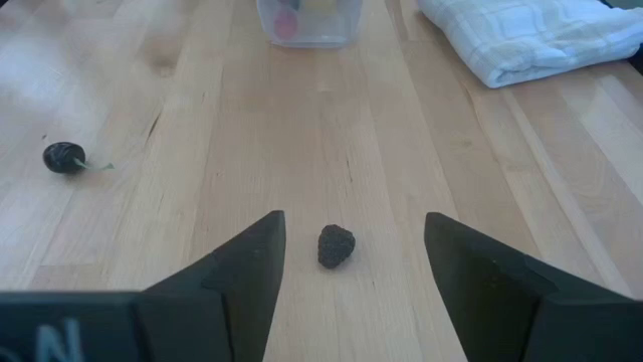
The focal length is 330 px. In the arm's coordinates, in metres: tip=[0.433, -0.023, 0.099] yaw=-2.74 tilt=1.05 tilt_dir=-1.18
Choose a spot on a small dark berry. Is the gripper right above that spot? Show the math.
Small dark berry: at (336, 246)
Going straight down, the gripper lands at: (336, 328)
Gap right in the image ≈ 0.000 m
Gap up in the image ≈ 0.046 m
Image right, in the arm's axes = (cos(yaw), sin(yaw)) = (cos(-2.74), sin(-2.74)) = (-0.920, -0.391)
Image up, in the arm's axes = (-sin(yaw), cos(yaw)) = (0.391, -0.920)
Move = gap right × image right + gap up × image up = 0.000 × (-0.920, -0.391) + 0.046 × (0.391, -0.920) = (0.018, -0.042) m
Target = tip + move = (0.433, -0.023) + (0.018, -0.042) = (0.451, -0.065) m
Distance to move = √(0.018² + (-0.042)²) = 0.046 m
Lined up (within 0.02 m)? 0.046 ≥ 0.02, so no
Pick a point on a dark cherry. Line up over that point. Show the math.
Dark cherry: at (61, 155)
Going straight down, the gripper lands at: (336, 328)
Gap right in the image ≈ -0.200 m
Gap up in the image ≈ 0.111 m
Image right, in the arm's axes = (cos(yaw), sin(yaw)) = (cos(-2.74), sin(-2.74)) = (-0.920, -0.391)
Image up, in the arm's axes = (-sin(yaw), cos(yaw)) = (0.391, -0.920)
Move = gap right × image right + gap up × image up = -0.200 × (-0.920, -0.391) + 0.111 × (0.391, -0.920) = (0.227, -0.024) m
Target = tip + move = (0.433, -0.023) + (0.227, -0.024) = (0.660, -0.047) m
Distance to move = √(0.227² + (-0.024)²) = 0.228 m
Lined up to begin with (within 0.02 m)? 0.228 ≥ 0.02, so no
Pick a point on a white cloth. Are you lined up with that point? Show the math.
White cloth: at (520, 40)
Going straight down, the gripper lands at: (336, 328)
Gap right in the image ≈ 0.176 m
Gap up in the image ≈ 0.239 m
Image right, in the arm's axes = (cos(yaw), sin(yaw)) = (cos(-2.74), sin(-2.74)) = (-0.920, -0.391)
Image up, in the arm's axes = (-sin(yaw), cos(yaw)) = (0.391, -0.920)
Move = gap right × image right + gap up × image up = 0.176 × (-0.920, -0.391) + 0.239 × (0.391, -0.920) = (-0.068, -0.289) m
Target = tip + move = (0.433, -0.023) + (-0.068, -0.289) = (0.365, -0.312) m
Distance to move = √((-0.068)² + (-0.289)²) = 0.297 m
Lined up (within 0.02 m)? 0.297 ≥ 0.02, so no
